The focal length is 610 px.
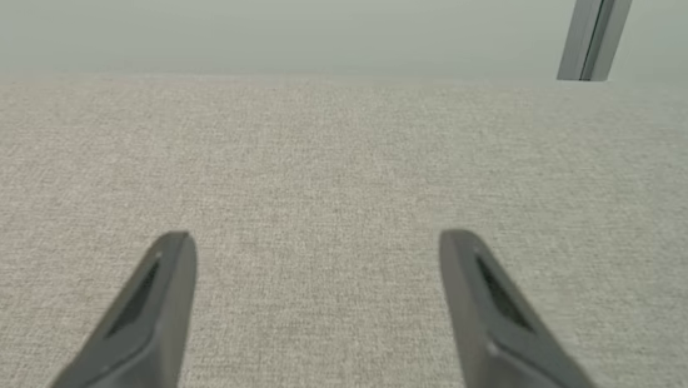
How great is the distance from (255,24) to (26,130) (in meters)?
0.373

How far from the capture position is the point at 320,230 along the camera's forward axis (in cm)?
26.8

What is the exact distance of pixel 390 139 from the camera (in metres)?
0.342

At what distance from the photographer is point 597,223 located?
27.5 cm

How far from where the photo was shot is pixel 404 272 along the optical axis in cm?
24.8

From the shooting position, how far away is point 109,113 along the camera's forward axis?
1.237 ft

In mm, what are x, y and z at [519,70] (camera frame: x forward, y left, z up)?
(722, -205, 145)

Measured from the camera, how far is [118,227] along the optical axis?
27.0 cm

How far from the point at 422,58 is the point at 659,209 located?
45.7cm

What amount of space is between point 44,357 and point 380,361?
11.7cm

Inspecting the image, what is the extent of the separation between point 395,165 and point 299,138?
2.41 inches

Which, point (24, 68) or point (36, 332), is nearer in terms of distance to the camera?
point (36, 332)

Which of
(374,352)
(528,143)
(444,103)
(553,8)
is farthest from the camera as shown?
(553,8)

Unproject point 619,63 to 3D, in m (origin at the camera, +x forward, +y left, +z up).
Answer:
(0.731, -0.327, 0.155)

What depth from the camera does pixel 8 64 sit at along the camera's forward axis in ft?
2.307

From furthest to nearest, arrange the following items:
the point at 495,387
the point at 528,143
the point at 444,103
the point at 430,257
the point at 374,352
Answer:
the point at 444,103
the point at 528,143
the point at 430,257
the point at 374,352
the point at 495,387

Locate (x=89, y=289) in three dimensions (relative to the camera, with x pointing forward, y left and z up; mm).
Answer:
(237, 100, -38)

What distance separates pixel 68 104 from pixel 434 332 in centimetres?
28.9

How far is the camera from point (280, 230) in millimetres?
267

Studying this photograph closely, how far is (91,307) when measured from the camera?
229 millimetres

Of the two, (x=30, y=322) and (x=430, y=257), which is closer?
(x=30, y=322)

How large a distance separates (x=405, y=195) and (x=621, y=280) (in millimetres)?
100

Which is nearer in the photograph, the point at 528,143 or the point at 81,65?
the point at 528,143
